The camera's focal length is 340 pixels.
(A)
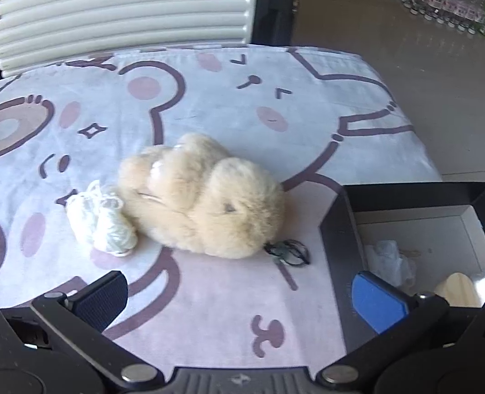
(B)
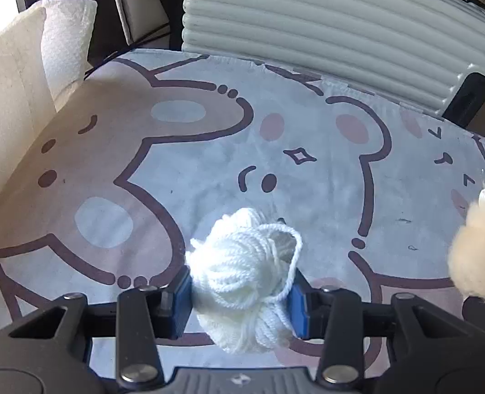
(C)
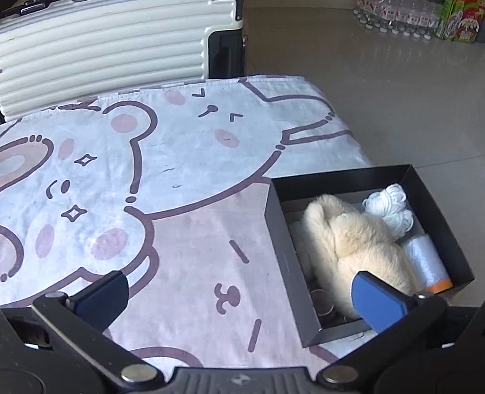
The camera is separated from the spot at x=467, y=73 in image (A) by 89.0 centimetres.
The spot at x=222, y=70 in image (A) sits 45.3 centimetres from the camera.
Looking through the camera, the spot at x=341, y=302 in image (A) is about 27.4 centimetres away.
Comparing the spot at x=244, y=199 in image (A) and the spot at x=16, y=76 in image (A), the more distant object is the spot at x=16, y=76 in image (A).
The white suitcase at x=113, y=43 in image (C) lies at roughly 50.8 centimetres from the camera.
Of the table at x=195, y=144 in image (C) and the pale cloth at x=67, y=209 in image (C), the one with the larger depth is the table.
